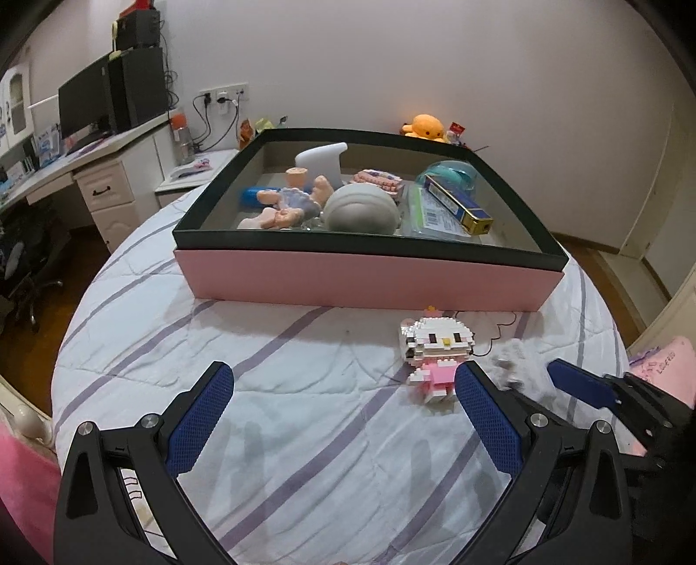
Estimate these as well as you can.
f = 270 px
- estimated depth of the spot at pixel (354, 457): 11.2 centimetres.
- range to the spot at pixel (348, 235): 14.0 centimetres.
- depth at the spot at pixel (173, 146): 95.0 centimetres.
- real distance the spot at pixel (173, 146) to the spot at pixel (348, 235): 129.4 centimetres.
- distance the spot at pixel (256, 272) to the spot at pixel (214, 466): 11.4 centimetres.
- depth to the spot at pixel (214, 466): 10.0 centimetres.
- camera depth of the spot at pixel (380, 125): 110.4 centimetres.
- camera depth of the spot at pixel (452, 106): 101.6 centimetres.
